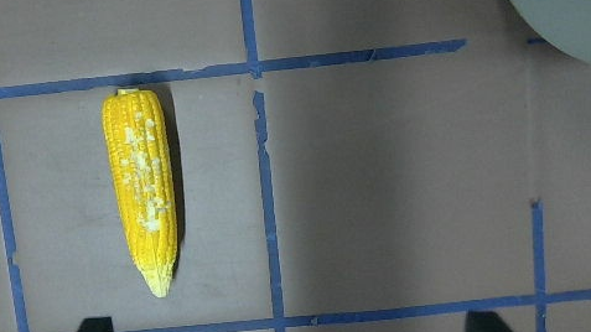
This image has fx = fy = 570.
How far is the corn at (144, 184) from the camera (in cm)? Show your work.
Real size ≈ 18.5 cm
Endpoints: (127, 89), (165, 295)
Size in pixels = sqrt((165 - 127)^2 + (295 - 89)^2) = 209 px
Depth = focal length * real size / size in pixels = 570 * 18.5 / 209 = 50.5 cm
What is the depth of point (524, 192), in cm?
51.3
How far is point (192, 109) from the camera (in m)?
0.508
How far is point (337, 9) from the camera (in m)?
0.494
